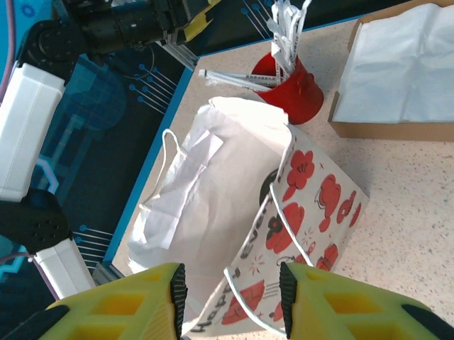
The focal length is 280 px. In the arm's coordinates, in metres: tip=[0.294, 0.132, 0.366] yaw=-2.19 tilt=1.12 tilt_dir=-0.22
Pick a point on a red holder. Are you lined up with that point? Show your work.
Red holder: at (299, 95)
Going straight down, the gripper lands at: (414, 313)
Offset right in the image ≈ -0.066 m
Offset up in the image ≈ 0.340 m
Image right, in the arm's axes = (cos(yaw), sin(yaw)) = (cos(-2.19), sin(-2.19)) = (-0.580, -0.814)
Image up, in the arm's axes = (-sin(yaw), cos(yaw)) = (0.814, -0.580)
Move = offset right × image right + offset up × image up = -0.066 × (-0.580, -0.814) + 0.340 × (0.814, -0.580) = (0.315, -0.143) m
New position = tip + move = (0.294, 0.132) + (0.315, -0.143) = (0.609, -0.011) m
Distance to move = √(0.315² + (-0.143)²) = 0.346 m
Lined up (within 0.02 m)? 0.346 ≥ 0.02, so no
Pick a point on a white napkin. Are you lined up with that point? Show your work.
White napkin: at (398, 78)
Going straight down, the gripper lands at: (414, 313)
Offset right in the image ≈ 0.077 m (measured in the arm's xy plane; from this camera angle, the point appears left of the landing spot)
Offset up in the image ≈ 0.305 m
Image right, in the arm's axes = (cos(yaw), sin(yaw)) = (cos(-2.19), sin(-2.19)) = (-0.580, -0.814)
Image up, in the arm's axes = (-sin(yaw), cos(yaw)) = (0.814, -0.580)
Move = offset right × image right + offset up × image up = 0.077 × (-0.580, -0.814) + 0.305 × (0.814, -0.580) = (0.204, -0.240) m
New position = tip + move = (0.294, 0.132) + (0.204, -0.240) = (0.498, -0.108) m
Distance to move = √(0.204² + (-0.240)²) = 0.315 m
Lined up (within 0.02 m)? 0.315 ≥ 0.02, so no
